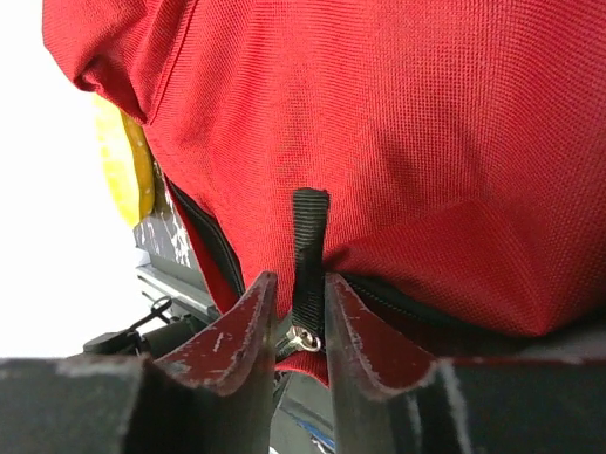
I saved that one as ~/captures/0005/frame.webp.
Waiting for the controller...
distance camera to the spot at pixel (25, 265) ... 0.699 metres
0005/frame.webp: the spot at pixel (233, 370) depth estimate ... 0.084 metres
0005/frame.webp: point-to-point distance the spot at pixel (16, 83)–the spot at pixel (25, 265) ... 0.271 metres
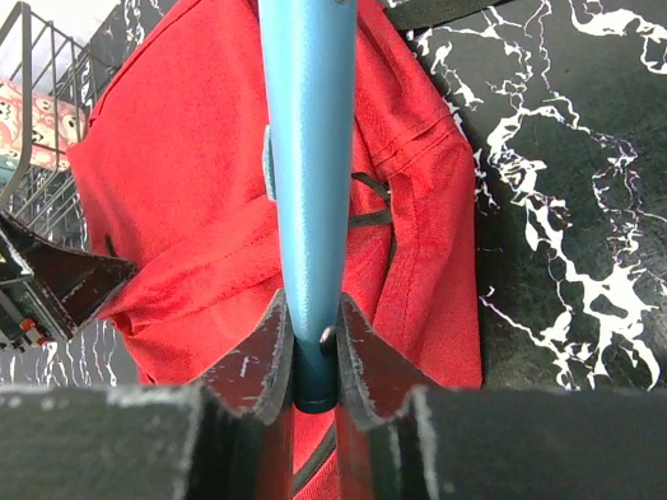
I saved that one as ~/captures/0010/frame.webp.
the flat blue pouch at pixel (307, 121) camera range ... 0.098 metres
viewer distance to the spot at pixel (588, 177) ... 0.275 metres
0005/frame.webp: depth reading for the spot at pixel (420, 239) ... 0.162 metres
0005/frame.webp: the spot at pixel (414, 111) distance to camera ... 0.137 metres
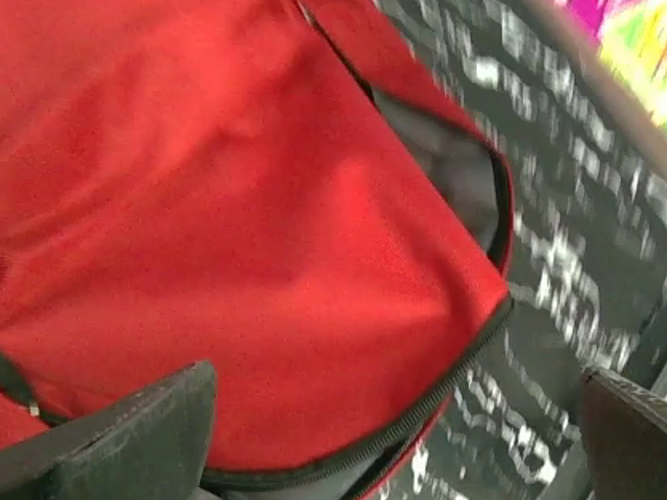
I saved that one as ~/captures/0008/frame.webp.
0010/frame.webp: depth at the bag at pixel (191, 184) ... 0.339 metres
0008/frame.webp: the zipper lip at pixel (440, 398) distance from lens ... 0.267 metres
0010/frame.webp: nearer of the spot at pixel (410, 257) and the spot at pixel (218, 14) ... the spot at pixel (410, 257)
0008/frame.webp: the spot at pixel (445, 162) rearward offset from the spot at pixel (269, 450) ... 0.088 metres
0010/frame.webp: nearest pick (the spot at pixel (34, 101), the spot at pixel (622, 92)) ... the spot at pixel (622, 92)
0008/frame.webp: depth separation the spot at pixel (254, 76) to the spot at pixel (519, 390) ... 0.070 metres
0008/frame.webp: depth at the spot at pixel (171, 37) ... 0.301 metres
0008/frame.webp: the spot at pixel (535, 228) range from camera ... 0.453 metres
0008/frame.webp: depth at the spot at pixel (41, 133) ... 0.263 metres
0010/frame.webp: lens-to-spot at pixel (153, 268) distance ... 0.345 metres
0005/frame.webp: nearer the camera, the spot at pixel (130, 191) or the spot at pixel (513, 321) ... the spot at pixel (513, 321)
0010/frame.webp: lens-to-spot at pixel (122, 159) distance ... 0.398 metres
